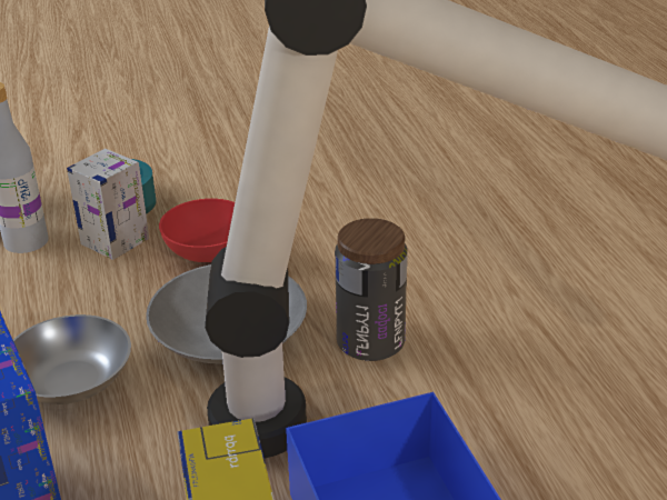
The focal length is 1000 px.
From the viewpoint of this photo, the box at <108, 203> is one hundred thirty centimetres away.
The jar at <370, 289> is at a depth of one hundred nine centimetres.
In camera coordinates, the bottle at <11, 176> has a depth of one hundred twenty-nine centimetres.
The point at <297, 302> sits one hundred twenty-one centimetres from the camera.
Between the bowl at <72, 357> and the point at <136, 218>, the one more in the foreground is the bowl at <72, 357>.
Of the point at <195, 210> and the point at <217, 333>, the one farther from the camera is the point at <195, 210>.
